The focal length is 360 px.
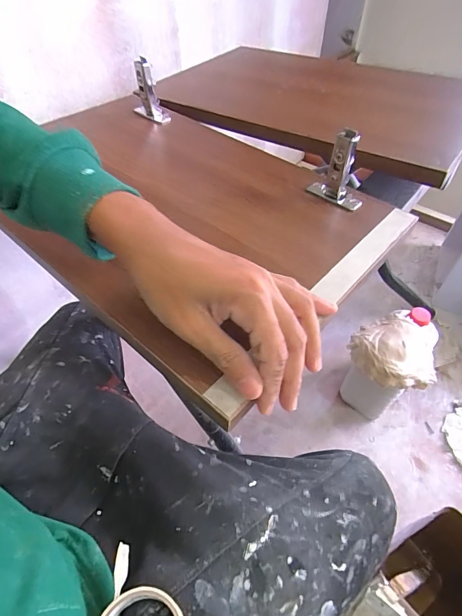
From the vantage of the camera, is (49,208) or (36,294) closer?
(49,208)

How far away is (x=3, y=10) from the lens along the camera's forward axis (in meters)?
0.497

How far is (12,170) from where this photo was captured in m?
0.247

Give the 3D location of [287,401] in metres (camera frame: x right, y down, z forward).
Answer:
(0.041, 0.068, 0.261)

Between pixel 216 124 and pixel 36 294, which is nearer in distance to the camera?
pixel 216 124

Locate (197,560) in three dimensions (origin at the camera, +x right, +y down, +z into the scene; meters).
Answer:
(-0.036, 0.271, 0.383)

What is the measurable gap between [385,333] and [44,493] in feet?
2.068

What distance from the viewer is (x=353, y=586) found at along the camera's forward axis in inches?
15.84

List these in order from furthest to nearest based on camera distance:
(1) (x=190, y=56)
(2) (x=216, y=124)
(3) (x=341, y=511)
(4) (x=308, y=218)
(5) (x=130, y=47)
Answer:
(1) (x=190, y=56), (5) (x=130, y=47), (2) (x=216, y=124), (3) (x=341, y=511), (4) (x=308, y=218)

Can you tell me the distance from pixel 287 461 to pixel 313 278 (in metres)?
0.290

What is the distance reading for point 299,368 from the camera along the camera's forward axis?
9.90 inches

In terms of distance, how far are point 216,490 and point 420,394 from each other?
0.647 metres

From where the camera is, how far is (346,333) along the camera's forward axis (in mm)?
959

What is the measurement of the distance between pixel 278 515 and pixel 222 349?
0.928 ft

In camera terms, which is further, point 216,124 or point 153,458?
point 216,124

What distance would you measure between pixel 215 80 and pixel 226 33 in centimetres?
38.2

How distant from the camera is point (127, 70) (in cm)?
69.1

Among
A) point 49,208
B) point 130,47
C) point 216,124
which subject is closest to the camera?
point 49,208

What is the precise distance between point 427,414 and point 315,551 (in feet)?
1.893

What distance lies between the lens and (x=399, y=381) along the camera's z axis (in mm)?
651

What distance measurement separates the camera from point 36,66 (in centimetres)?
55.3

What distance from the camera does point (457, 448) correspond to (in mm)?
779

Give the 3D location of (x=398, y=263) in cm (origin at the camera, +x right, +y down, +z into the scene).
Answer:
(54.7, -14.5, 116.9)
